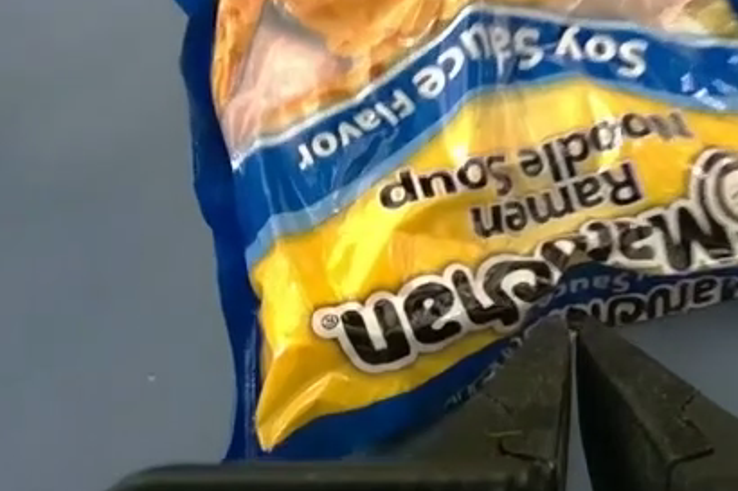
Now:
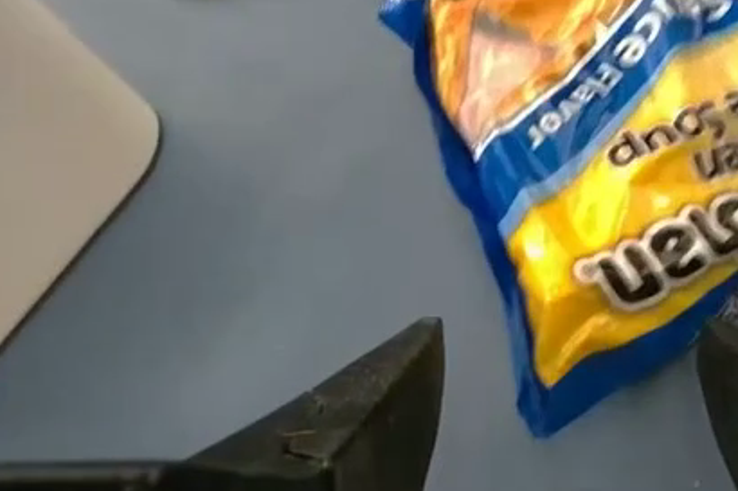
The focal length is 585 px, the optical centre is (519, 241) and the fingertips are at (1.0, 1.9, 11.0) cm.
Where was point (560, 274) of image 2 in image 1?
[297, 322]
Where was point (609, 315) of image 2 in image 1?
[346, 374]
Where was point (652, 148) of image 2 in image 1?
[428, 194]
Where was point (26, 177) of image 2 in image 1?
out of view
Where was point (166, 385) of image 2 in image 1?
out of view
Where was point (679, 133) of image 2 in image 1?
[460, 183]
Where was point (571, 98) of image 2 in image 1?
[354, 121]
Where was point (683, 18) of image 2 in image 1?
[488, 61]
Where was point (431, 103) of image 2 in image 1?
[194, 92]
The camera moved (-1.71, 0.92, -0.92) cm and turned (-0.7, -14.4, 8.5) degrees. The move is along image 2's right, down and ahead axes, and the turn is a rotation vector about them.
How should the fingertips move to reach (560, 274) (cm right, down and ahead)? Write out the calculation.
Same point in image 1: (297, 322)
Lens distortion: small
Corrected for the turn = (297, 322) rotated by (0.7, 14.4, -8.5) degrees = (466, 330)
Disparity in x = 466 - 560 = -94 px
Pixels from centre = 466 - 519 = -53 px
Depth = (focal length * move right - pixels from centre * move ahead) / disparity = (585 * (-1.71) - (-53) * (-0.92)) / (-94) = (-1000.35 - 48.76) / (-94) = -1049.11 / (-94) = 11.2 cm
Right of the camera = (x - centre x) * depth / focal length = (560 - 519) * 11.2 / 585 = 0.8 cm
Down from the camera = (y - centre y) * depth / focal length = (274 - 241) * 11.2 / 585 = 0.6 cm
From the fingertips = (right, down, depth) - fingertips = (0.8, 0.6, 11.2) - (1.0, 1.9, 11.0) = (-0.2, -1.3, 0.2) cm
Would closing now pinch that exact spot? maybe
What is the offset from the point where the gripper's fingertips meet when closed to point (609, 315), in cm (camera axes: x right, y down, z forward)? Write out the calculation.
Same point in image 1: (346, 374)
Lens distortion: small
Corrected for the turn = (346, 374) rotated by (0.7, 14.4, -8.5) degrees = (517, 374)
Disparity in x = 517 - 609 = -92 px
Pixels from centre = 517 - 519 = -2 px
Depth = (focal length * move right - pixels from centre * move ahead) / disparity = (585 * (-1.71) - (-2) * (-0.92)) / (-92) = (-1000.35 - 1.84) / (-92) = -1002.19 / (-92) = 10.9 cm
Right of the camera = (x - centre x) * depth / focal length = (609 - 519) * 10.9 / 585 = 1.7 cm
Down from the camera = (y - centre y) * depth / focal length = (315 - 241) * 10.9 / 585 = 1.4 cm
From the fingertips = (right, down, depth) - fingertips = (1.7, 1.4, 10.9) - (1.0, 1.9, 11.0) = (0.7, -0.5, -0.1) cm
Would closing now pinch that exact spot? yes
